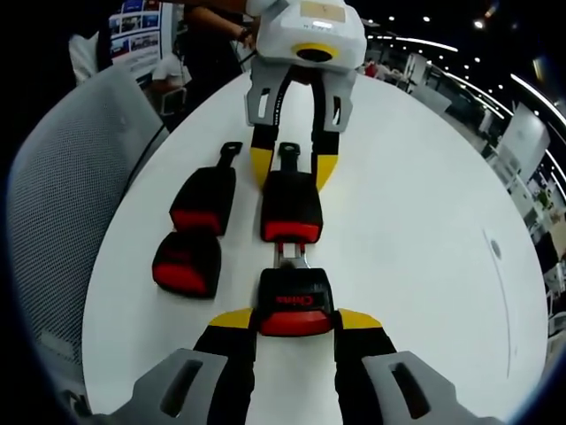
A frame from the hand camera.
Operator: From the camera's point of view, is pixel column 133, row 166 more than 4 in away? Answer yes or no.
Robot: Yes.
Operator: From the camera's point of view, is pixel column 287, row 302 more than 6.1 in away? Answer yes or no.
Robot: No.
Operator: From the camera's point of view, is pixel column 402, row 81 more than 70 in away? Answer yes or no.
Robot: Yes.
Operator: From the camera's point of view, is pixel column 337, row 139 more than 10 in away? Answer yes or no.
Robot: No.
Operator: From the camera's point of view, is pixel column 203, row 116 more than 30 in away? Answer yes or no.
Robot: No.
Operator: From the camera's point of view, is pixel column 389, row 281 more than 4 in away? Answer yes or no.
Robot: Yes.
